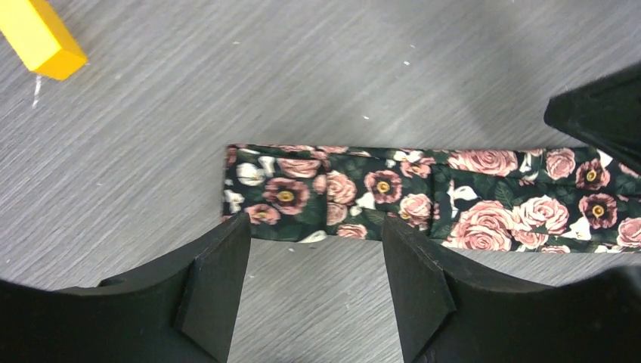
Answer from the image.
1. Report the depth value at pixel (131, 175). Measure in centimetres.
Around 23.1 centimetres.
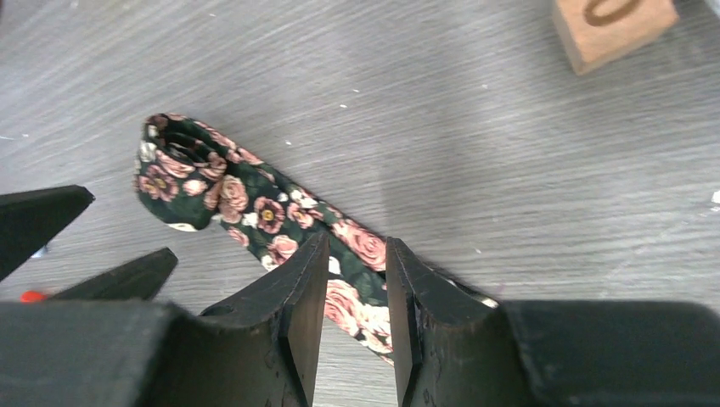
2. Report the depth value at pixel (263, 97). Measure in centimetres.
Around 23.6 centimetres.
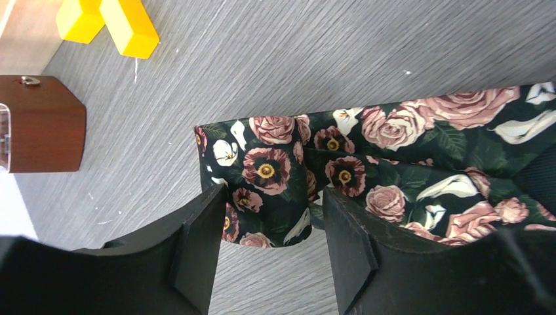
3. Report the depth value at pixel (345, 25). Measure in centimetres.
Around 15.2 centimetres.
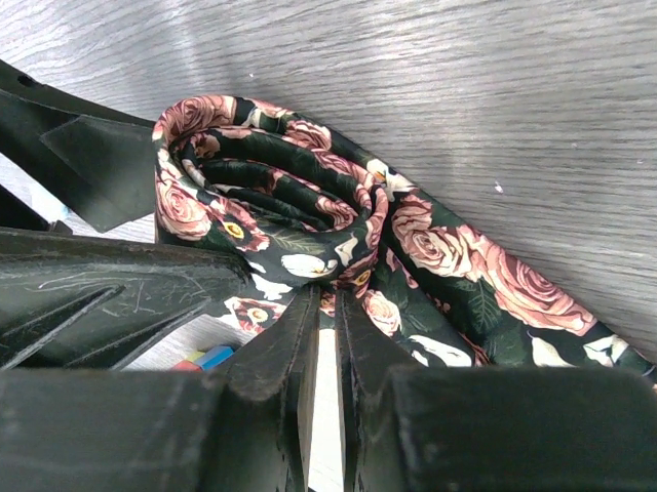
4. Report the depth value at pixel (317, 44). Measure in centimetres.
Around 14.1 centimetres.
